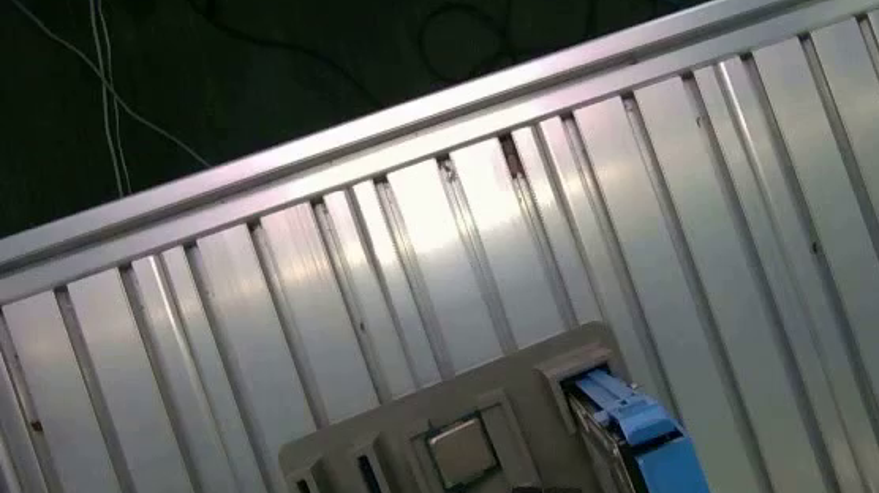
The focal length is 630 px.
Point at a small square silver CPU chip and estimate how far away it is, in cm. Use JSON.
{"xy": [462, 449], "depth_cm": 35.7}
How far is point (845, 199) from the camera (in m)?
0.390
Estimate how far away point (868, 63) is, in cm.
39.3
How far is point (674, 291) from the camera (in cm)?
38.4
